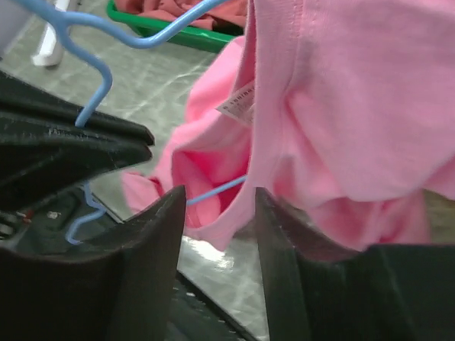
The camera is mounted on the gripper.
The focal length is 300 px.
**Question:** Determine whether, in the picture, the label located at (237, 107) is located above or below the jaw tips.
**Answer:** above

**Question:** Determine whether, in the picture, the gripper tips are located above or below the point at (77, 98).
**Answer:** below

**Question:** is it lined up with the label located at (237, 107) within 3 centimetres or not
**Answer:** yes

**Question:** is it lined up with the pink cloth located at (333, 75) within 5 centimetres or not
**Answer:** no

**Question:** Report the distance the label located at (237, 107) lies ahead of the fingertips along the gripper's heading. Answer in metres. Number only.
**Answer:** 0.045

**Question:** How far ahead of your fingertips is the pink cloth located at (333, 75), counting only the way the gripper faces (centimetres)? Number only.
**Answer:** 1.3

